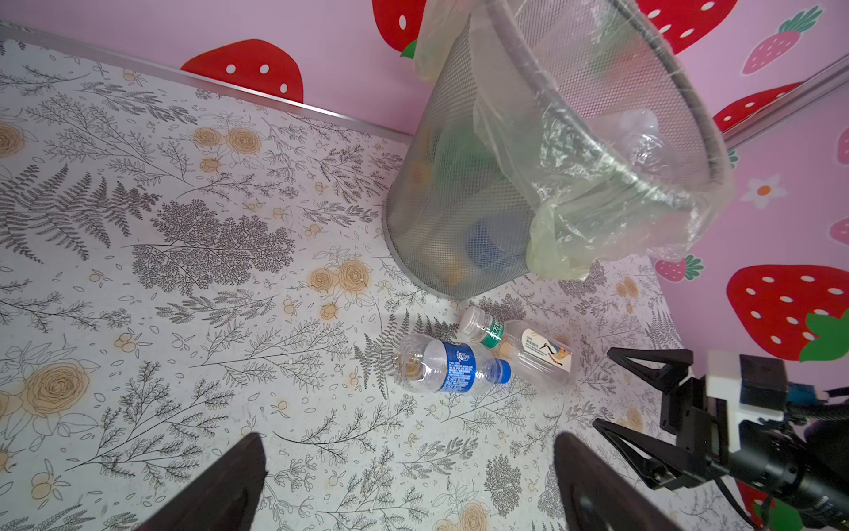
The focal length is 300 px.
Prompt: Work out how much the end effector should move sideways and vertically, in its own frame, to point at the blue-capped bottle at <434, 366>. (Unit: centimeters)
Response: right by 3 cm; down by 14 cm

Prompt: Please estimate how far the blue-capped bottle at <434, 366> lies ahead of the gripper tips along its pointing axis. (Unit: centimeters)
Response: 19 cm

